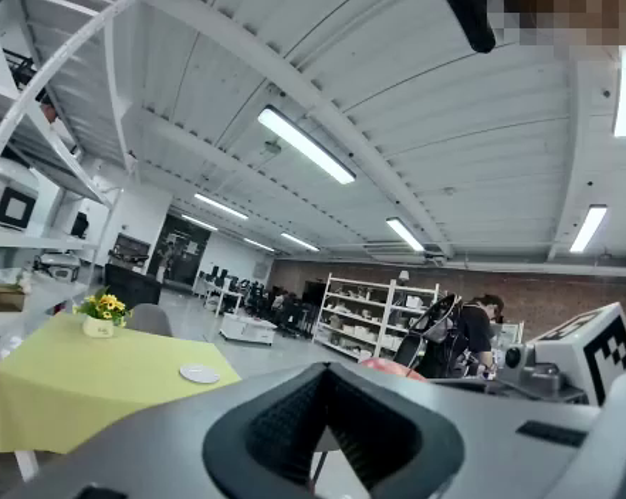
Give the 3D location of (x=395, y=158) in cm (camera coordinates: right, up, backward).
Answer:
(95.5, 108.0, -232.3)

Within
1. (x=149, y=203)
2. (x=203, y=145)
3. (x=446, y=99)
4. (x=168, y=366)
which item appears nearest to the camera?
(x=168, y=366)

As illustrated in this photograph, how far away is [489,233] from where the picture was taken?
3.08 metres

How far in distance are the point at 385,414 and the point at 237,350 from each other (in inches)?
147.18

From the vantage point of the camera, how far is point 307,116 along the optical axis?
181.3 cm

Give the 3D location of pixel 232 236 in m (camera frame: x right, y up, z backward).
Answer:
(-2.152, 0.368, -5.536)

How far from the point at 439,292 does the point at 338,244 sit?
262.2 centimetres

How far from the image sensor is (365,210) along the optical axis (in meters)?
3.81

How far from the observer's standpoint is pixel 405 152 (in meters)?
2.19

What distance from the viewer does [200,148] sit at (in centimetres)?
293.1

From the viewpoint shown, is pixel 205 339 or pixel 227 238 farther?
pixel 227 238

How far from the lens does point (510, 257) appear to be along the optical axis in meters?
3.33

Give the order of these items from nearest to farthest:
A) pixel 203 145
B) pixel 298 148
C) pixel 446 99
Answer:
pixel 446 99, pixel 298 148, pixel 203 145

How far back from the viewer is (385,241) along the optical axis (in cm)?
483.7

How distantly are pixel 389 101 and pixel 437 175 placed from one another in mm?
1162

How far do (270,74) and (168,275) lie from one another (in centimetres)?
519.9

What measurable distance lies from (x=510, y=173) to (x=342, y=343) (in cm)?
467.9

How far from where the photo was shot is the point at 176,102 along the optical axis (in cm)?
219.5

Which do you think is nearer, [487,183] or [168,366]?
[168,366]

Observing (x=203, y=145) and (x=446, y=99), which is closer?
(x=446, y=99)

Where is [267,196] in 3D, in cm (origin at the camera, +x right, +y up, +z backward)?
(-91.6, 107.9, -424.4)

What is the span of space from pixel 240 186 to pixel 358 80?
3.17 metres

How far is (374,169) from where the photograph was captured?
237.5cm
